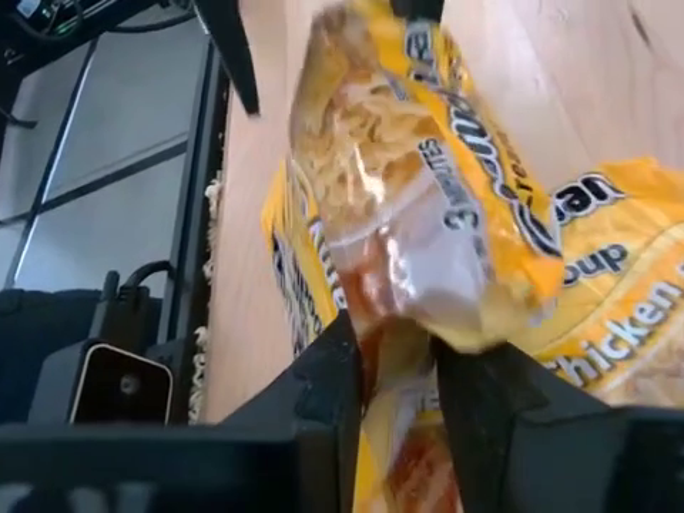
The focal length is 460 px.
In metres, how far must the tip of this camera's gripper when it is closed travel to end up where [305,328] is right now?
0.03

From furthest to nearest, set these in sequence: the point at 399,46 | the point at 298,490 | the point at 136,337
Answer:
the point at 136,337 > the point at 399,46 > the point at 298,490

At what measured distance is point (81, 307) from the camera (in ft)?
2.03

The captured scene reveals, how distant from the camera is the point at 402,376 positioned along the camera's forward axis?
92mm

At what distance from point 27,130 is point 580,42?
9.563ft

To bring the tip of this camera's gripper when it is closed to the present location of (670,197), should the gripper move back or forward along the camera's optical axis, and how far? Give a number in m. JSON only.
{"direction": "forward", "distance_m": 0.034}

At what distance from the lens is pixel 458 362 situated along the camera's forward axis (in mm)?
84

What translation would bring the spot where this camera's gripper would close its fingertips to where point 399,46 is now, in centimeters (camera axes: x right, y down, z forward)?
(0.3, -6.9, 0.1)

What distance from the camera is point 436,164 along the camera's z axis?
0.09 meters

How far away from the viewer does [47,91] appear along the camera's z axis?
260.4cm

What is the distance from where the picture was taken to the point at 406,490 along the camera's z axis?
4.09 inches

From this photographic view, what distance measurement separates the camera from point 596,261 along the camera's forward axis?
13.5cm

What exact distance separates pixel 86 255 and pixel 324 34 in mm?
1841

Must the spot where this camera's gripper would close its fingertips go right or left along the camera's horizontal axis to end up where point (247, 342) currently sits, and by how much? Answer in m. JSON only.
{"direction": "left", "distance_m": 0.055}

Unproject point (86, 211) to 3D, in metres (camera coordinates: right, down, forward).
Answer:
(-1.016, -0.178, 1.845)

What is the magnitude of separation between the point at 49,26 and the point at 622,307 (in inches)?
22.77

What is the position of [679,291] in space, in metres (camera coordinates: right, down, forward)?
(0.089, 0.009, 0.121)

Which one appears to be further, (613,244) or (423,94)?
(613,244)

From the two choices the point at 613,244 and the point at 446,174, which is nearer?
the point at 446,174

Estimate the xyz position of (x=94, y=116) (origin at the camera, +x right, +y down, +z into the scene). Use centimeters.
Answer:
(-117.8, -66.9, 221.2)

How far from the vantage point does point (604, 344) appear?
0.12m

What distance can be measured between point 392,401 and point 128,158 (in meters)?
2.04

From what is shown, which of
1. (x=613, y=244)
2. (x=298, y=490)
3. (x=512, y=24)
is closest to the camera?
(x=298, y=490)

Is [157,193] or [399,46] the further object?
[157,193]

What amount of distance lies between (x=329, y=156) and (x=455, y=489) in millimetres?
77

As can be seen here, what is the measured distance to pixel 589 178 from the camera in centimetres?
15.5

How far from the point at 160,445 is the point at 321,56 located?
0.326 feet
